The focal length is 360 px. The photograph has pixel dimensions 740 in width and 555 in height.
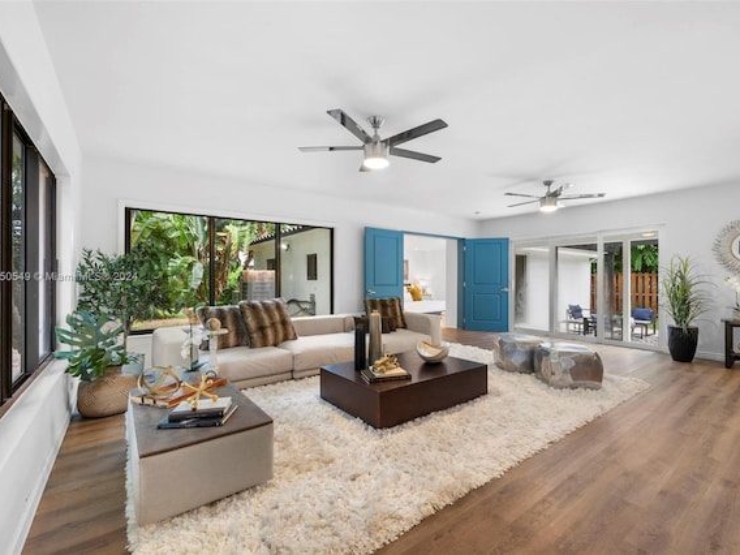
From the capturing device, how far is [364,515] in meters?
1.74

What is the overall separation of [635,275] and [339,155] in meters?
5.31

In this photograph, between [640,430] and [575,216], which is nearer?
[640,430]

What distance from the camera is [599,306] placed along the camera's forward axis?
6161 millimetres

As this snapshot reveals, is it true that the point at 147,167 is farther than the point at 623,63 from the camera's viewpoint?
Yes

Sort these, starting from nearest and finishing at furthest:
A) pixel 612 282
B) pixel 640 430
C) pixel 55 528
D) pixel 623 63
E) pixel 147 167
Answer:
pixel 55 528, pixel 623 63, pixel 640 430, pixel 147 167, pixel 612 282

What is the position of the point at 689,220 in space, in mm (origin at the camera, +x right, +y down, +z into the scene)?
(4731, -837, 5104)

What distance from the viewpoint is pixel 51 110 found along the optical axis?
2.44 metres

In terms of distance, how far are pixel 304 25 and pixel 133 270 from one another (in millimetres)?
2908

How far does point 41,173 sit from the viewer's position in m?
2.78

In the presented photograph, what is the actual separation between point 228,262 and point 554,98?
14.2 feet

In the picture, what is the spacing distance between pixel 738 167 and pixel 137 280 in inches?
265

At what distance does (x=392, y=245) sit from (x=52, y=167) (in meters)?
4.58

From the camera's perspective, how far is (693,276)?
506 centimetres

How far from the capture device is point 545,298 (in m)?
7.13

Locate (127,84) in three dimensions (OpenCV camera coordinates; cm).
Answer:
(-168, -134, 261)

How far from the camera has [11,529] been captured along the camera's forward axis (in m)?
1.57

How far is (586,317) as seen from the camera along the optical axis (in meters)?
6.48

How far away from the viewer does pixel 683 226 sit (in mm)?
5173

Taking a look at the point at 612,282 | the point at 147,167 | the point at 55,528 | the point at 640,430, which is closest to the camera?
the point at 55,528

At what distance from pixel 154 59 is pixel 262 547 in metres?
2.74

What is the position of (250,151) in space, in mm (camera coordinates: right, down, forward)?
(-1246, -1327, 3894)

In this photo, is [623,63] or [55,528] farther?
[623,63]
